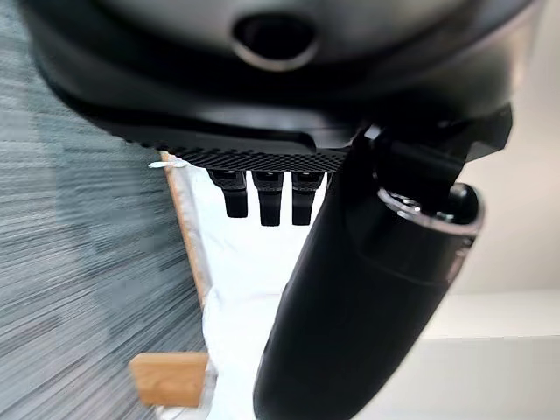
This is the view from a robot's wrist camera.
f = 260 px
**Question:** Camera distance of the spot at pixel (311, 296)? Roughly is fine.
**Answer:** around 7 cm

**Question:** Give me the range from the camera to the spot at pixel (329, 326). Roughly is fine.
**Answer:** around 7 cm

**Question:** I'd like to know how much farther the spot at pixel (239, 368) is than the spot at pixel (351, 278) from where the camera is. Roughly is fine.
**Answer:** around 57 cm

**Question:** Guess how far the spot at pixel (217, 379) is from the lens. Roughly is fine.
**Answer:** around 68 cm

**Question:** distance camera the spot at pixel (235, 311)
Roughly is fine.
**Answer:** around 64 cm

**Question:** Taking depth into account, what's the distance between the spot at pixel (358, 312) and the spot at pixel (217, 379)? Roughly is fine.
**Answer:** around 76 cm

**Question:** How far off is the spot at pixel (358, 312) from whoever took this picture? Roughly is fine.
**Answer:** around 7 cm

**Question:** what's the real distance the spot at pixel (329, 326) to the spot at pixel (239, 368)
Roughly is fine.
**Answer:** around 66 cm

